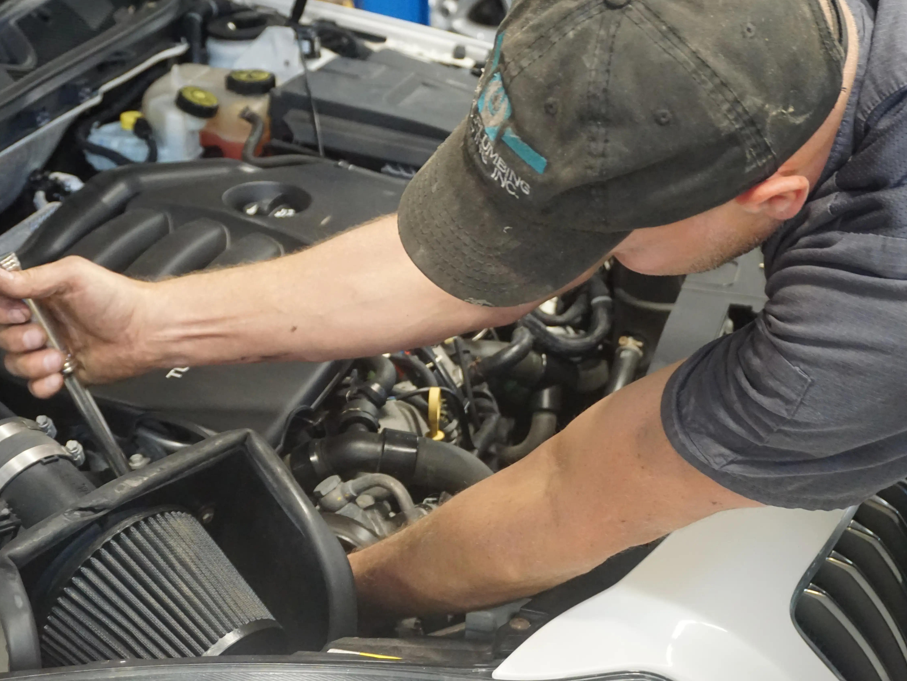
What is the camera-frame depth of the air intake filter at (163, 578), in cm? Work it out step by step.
Opposite edges: (40, 650), (286, 636)
Actual size parallel to the image plane ≈ 18.0 cm
Size in the image = sqrt((286 - 40)^2 + (650 - 636)^2) = 246 px
Focal length ≈ 1610 px
Distance = focal length * actual size / size in the image = 1610 * 18.0 / 246 = 117.8 cm
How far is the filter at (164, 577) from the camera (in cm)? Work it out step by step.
Opposite edges: (41, 644), (283, 629)
Actual size parallel to the image plane ≈ 17.8 cm
Size in the image = sqrt((283 - 41)^2 + (644 - 629)^2) = 242 px
Distance = focal length * actual size / size in the image = 1610 * 17.8 / 242 = 118.4 cm
